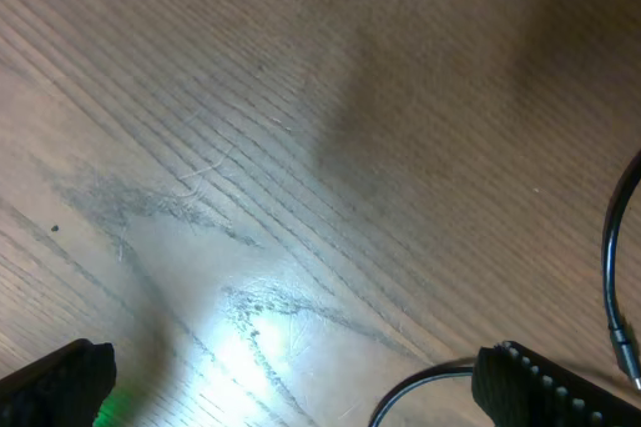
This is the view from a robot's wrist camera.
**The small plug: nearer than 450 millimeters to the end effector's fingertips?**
yes

